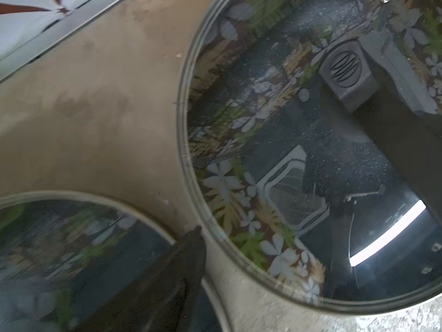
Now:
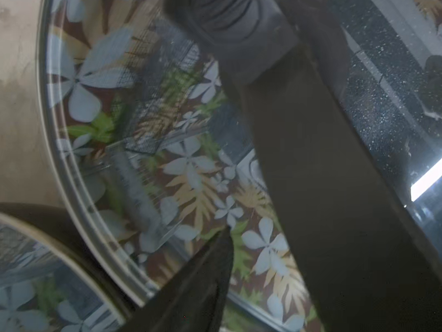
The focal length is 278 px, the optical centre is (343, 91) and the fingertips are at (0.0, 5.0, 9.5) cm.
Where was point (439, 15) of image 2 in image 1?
[429, 80]
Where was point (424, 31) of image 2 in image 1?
[419, 90]
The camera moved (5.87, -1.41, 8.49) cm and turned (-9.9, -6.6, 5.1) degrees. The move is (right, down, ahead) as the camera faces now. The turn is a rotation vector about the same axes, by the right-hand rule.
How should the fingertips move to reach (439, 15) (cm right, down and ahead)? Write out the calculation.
Same point in image 1: (429, 80)
Lens distortion: small
Corrected for the turn = (429, 80) rotated by (9.9, 6.6, -5.1) degrees = (465, 20)
Shift in x = 465 − 439 = 26 px
Pixels from centre = 465 − 343 = 122 px
Depth = (focal length × move right − pixels from centre × move ahead) / shift = (278 × 5.87 − 122 × 8.49) / 26 = (1631.86 − 1035.78) / 26 = 596.08 / 26 = 22.9 cm
Right of the camera ≈ 7.9 cm
Down from the camera ≈ -5.9 cm
Offset = (right, down, depth) − fingertips = (7.9, -5.9, 22.9) − (0.0, 5.0, 9.5) = (7.9, -10.9, 13.4) cm
Is that point where the fingertips would close? no
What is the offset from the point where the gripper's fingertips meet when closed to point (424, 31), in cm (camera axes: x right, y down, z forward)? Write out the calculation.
Same point in image 1: (419, 90)
Lens distortion: small
Corrected for the turn = (419, 90) rotated by (9.9, 6.6, -5.1) degrees = (454, 32)
Shift in x = 454 − 424 = 30 px
Pixels from centre = 454 − 343 = 111 px
Depth = (focal length × move right − pixels from centre × move ahead) / shift = (278 × 5.87 − 111 × 8.49) / 30 = (1631.86 − 942.39) / 30 = 689.47 / 30 = 23.0 cm
Right of the camera ≈ 6.7 cm
Down from the camera ≈ -4.6 cm
Offset = (right, down, depth) − fingertips = (6.7, -4.6, 23.0) − (0.0, 5.0, 9.5) = (6.7, -9.6, 13.5) cm
Is that point where the fingertips would close? no
